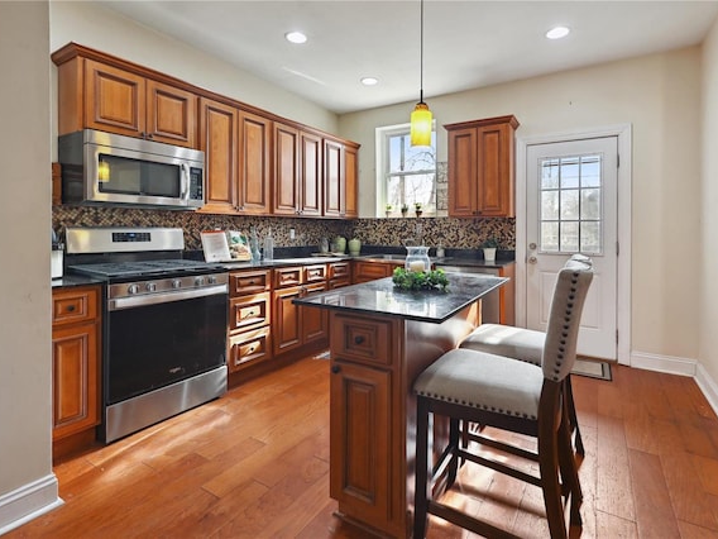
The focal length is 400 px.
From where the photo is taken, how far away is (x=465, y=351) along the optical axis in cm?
180

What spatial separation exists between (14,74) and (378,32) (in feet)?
7.97

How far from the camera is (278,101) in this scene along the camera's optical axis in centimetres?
440

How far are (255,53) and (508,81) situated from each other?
2.52 metres

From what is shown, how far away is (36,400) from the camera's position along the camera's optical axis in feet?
5.77

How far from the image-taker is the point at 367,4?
9.20 ft

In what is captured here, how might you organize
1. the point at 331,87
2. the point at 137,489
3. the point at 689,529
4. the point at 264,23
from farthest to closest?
the point at 331,87 > the point at 264,23 > the point at 137,489 > the point at 689,529

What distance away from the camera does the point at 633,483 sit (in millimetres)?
1889

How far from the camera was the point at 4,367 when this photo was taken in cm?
167

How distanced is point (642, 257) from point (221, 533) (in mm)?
3825

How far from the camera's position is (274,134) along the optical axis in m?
3.86

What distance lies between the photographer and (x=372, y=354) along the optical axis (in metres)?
1.55

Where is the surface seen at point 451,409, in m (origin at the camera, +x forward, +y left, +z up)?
(1.50, -0.35, -0.52)

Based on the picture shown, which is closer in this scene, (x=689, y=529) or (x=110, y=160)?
(x=689, y=529)

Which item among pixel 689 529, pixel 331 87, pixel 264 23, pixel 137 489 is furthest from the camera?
pixel 331 87

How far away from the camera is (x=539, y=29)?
3113mm

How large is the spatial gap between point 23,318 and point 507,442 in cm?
246

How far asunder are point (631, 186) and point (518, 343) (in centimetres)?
256

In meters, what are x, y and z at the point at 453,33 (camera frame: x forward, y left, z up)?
(3.17, -0.74, 1.86)

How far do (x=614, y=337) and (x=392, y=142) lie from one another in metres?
3.27

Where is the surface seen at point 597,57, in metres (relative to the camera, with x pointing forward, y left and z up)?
(3.57, -2.13, 1.89)

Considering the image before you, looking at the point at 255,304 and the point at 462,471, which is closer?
the point at 462,471

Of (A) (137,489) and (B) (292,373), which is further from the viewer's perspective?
(B) (292,373)
